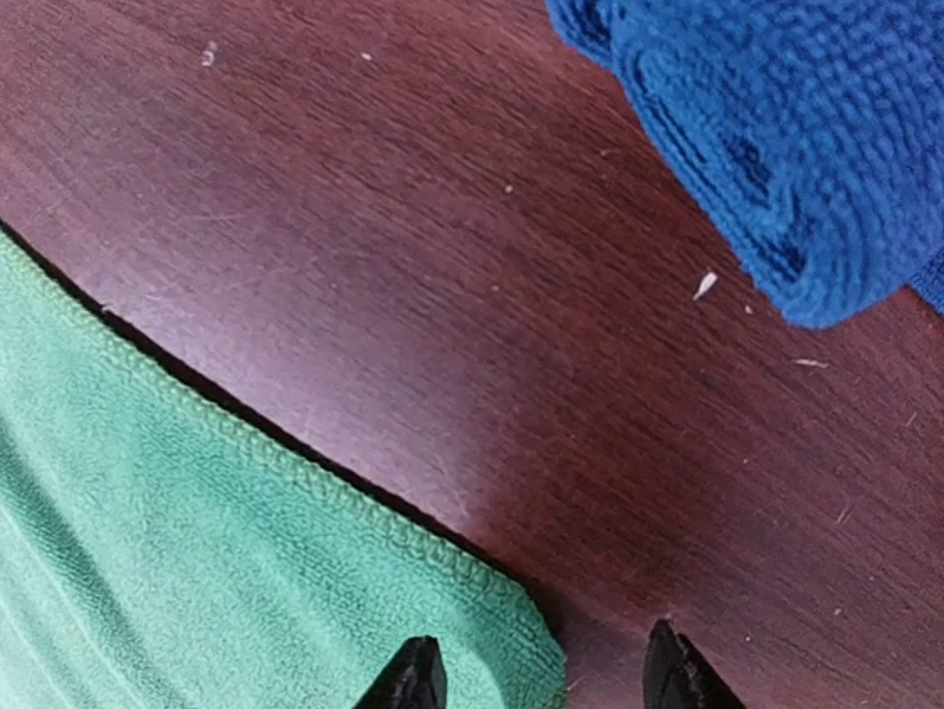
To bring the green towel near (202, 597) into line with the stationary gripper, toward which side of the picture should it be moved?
right

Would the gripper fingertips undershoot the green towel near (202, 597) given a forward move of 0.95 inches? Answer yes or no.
No.

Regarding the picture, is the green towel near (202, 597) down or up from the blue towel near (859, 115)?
down

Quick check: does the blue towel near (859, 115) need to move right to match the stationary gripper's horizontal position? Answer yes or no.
No.

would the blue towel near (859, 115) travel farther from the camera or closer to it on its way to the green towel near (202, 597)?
farther

